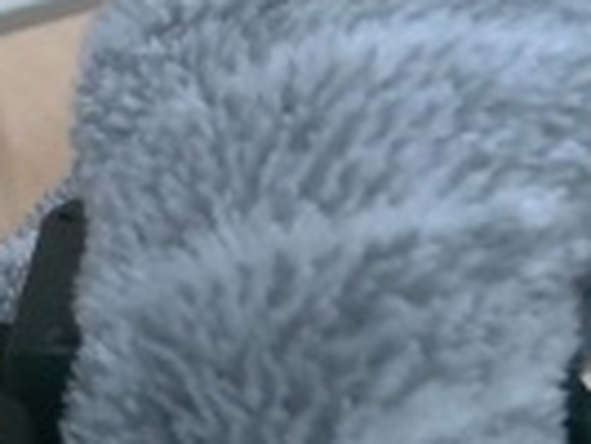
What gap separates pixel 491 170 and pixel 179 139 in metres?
0.023

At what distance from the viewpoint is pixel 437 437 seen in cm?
6.8

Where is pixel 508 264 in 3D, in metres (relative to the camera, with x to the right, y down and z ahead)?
(0.015, 0.003, 0.071)

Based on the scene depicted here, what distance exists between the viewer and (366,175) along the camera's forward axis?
71mm

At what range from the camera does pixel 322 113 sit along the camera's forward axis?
7.2 cm

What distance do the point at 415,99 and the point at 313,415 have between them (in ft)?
0.078

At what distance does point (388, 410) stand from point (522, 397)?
0.033 ft

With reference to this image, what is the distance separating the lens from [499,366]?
0.071 meters

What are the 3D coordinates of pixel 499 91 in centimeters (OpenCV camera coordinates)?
(1.4, -1.0, 7.3)

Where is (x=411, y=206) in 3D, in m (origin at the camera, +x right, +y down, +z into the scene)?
(0.008, -0.001, 0.070)

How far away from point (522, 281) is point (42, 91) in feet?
0.529

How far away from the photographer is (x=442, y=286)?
0.070 metres

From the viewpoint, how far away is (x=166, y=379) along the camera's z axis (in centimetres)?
7.1

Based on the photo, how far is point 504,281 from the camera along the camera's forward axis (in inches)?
2.80

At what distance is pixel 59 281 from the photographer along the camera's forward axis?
85 mm

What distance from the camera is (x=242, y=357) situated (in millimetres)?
69
